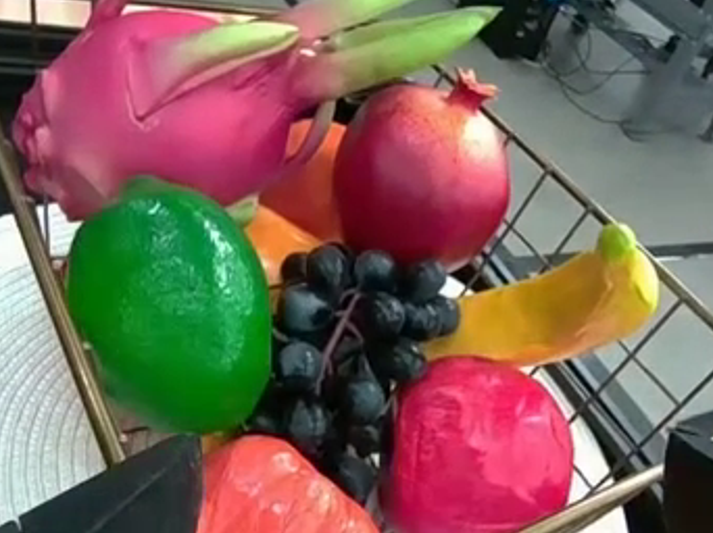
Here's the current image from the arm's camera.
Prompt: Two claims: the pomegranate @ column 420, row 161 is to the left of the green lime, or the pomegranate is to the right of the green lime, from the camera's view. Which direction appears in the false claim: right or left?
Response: left

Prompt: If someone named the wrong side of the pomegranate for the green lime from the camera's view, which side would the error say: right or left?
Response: right

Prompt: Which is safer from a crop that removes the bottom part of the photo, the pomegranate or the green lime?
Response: the pomegranate

